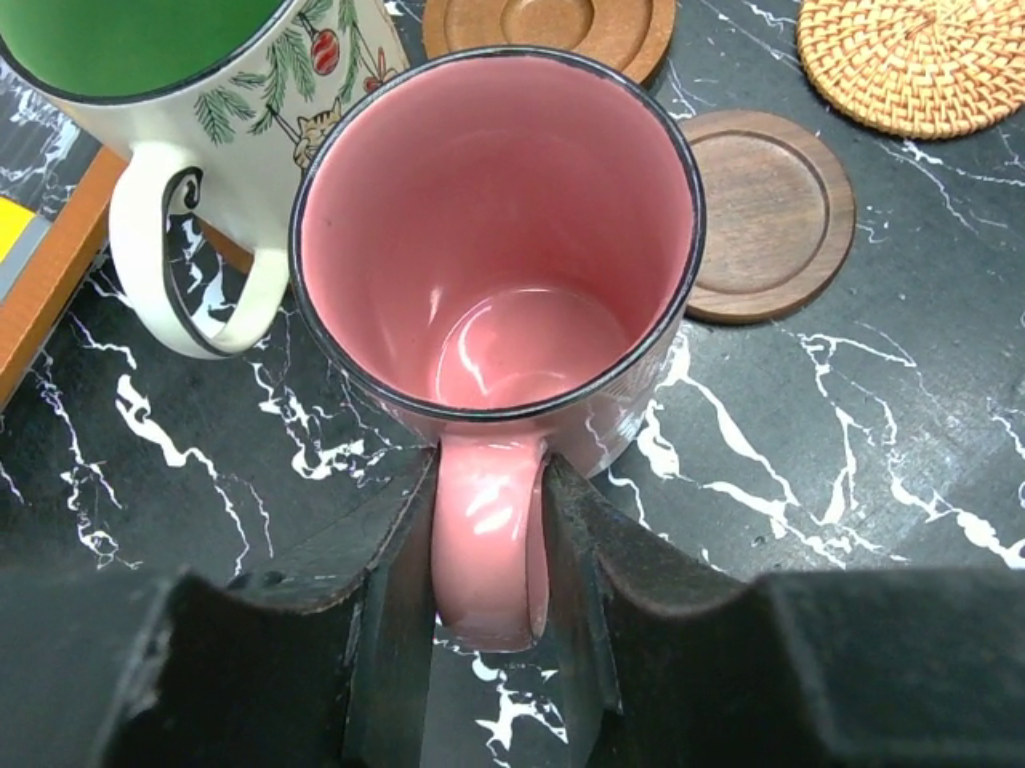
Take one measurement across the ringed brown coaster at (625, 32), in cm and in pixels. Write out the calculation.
True size ≈ 10.5 cm
Edges: (425, 40), (668, 40)
Size in pixels = 668 - 425 = 243 px
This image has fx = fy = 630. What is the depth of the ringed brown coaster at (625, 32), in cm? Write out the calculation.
Depth = focal length · true size / size in pixels = 630 · 10.5 / 243 = 27.2 cm
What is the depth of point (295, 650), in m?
0.049
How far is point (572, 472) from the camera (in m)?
0.127
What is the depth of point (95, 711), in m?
0.030
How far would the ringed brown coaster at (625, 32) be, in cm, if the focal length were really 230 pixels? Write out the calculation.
Depth = focal length · true size / size in pixels = 230 · 10.5 / 243 = 9.9 cm
